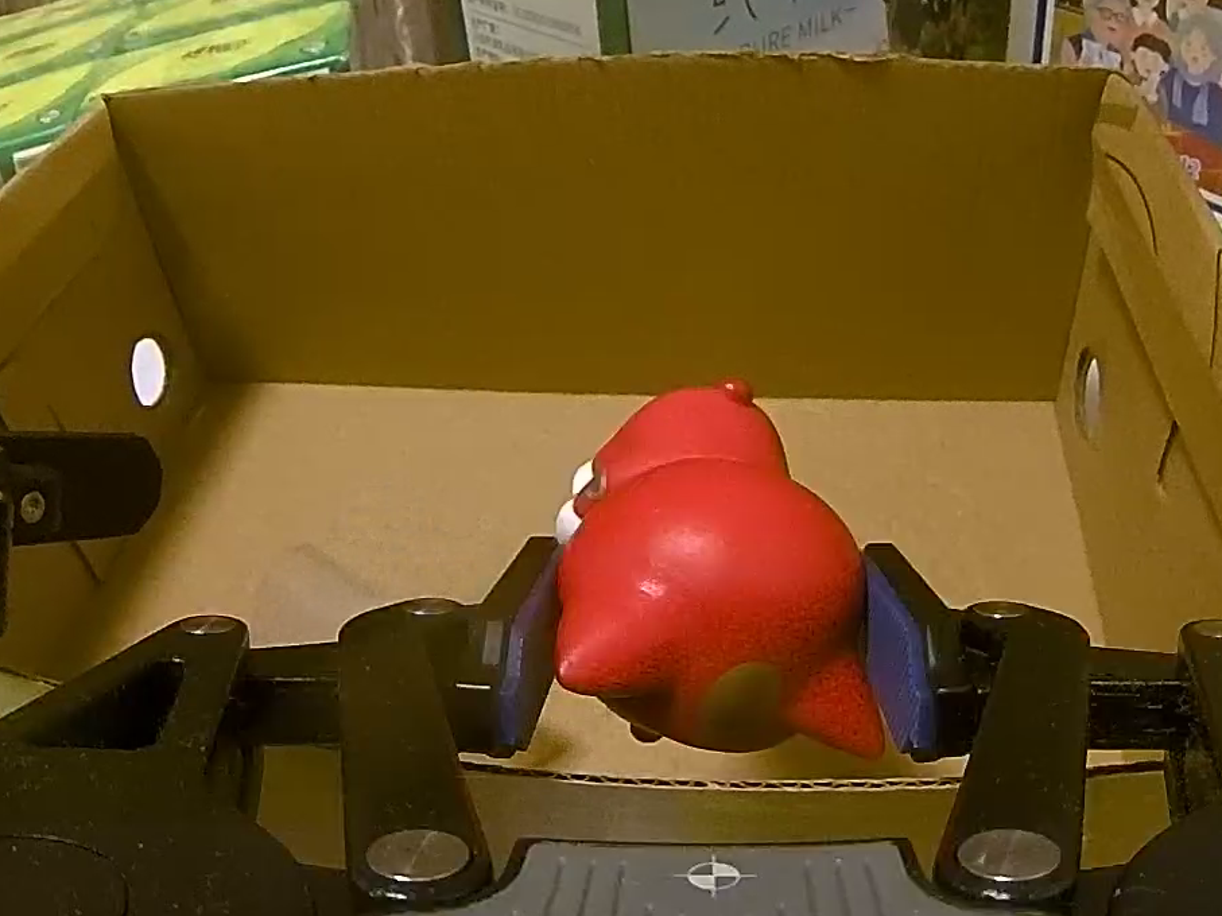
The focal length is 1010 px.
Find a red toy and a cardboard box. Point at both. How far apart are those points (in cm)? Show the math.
Red toy: pixel (709, 585), depth ≈ 11.7 cm
Cardboard box: pixel (608, 212), depth ≈ 31.0 cm
Difference across the image ≈ 7.3 cm
Depth difference = 31.0 − 11.7 = 19.3 cm
Distance = √(difference across the image² + depth difference²) = √(7.3² + 19.3²) = 20.6 cm
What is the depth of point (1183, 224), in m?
0.21
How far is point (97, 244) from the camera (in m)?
0.29
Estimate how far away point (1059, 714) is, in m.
0.07
